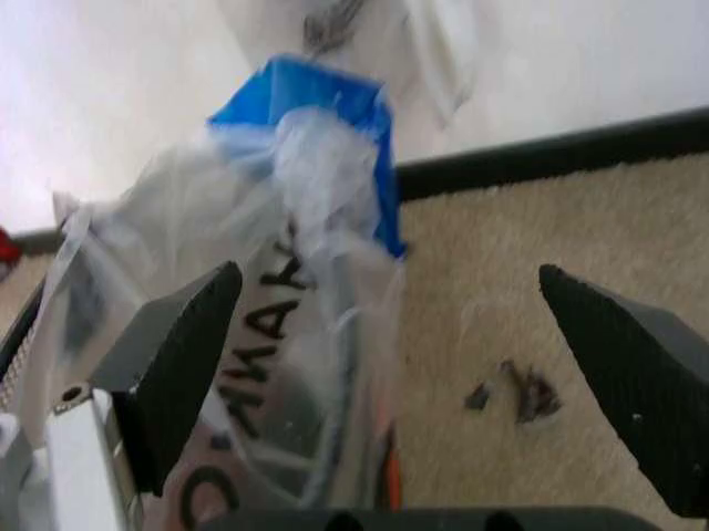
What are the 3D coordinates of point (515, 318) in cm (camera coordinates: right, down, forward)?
(18.8, 4.3, 41.2)

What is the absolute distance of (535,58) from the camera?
0.384m

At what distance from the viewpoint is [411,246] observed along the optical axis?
19.57 inches

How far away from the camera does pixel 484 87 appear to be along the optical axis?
16.22 inches

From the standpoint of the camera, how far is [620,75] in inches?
15.20

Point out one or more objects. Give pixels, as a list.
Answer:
- bag [304,211]

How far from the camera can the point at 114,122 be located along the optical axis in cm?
49.9

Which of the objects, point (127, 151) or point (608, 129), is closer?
point (608, 129)

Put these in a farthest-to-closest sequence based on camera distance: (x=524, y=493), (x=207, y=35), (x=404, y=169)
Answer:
(x=404, y=169), (x=207, y=35), (x=524, y=493)

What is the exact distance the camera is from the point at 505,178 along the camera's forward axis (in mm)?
485

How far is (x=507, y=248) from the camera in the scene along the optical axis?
453 millimetres

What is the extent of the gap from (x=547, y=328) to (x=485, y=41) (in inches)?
9.53

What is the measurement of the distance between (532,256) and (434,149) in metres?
0.157

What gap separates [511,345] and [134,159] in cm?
55.8

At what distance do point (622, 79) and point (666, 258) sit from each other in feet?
0.510

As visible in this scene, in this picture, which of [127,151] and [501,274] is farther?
[127,151]

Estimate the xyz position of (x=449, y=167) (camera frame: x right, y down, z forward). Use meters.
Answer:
(0.131, -0.101, 0.484)

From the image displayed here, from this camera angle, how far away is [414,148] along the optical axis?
0.473m
